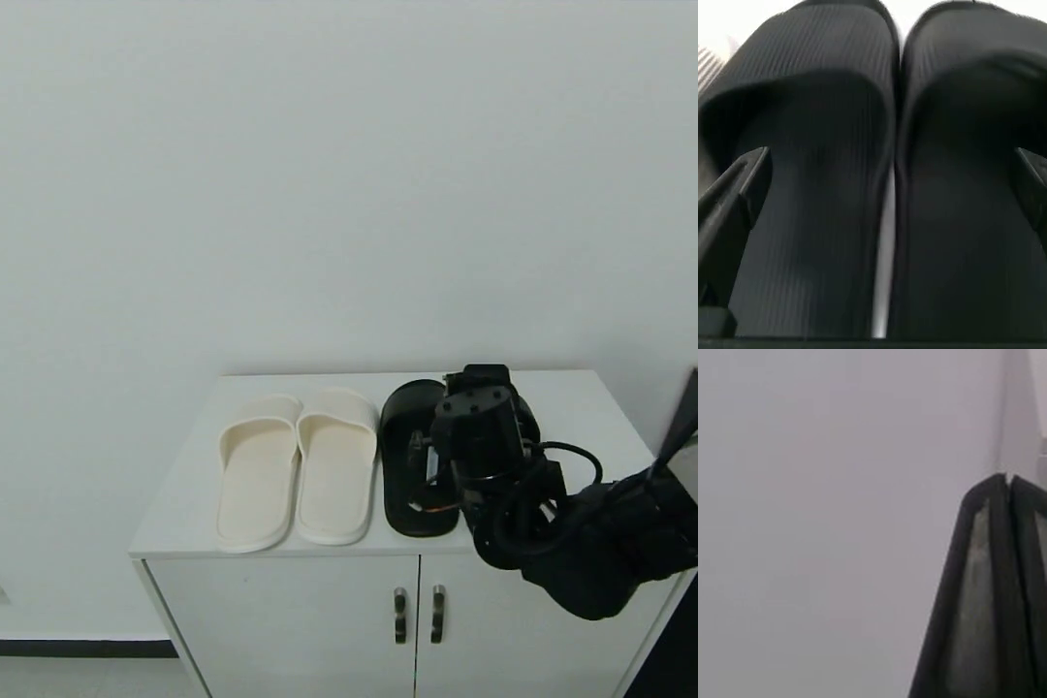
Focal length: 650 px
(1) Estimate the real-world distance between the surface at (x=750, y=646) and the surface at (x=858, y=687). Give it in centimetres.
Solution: 13.9
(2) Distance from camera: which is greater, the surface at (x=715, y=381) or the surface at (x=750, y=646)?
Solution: surface at (x=750, y=646)
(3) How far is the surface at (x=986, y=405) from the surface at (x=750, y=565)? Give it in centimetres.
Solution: 30.1
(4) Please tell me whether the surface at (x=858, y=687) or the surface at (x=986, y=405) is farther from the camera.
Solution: surface at (x=858, y=687)
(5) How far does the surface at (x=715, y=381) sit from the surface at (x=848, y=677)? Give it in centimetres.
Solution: 39.1
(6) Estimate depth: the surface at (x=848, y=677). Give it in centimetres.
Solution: 79.3
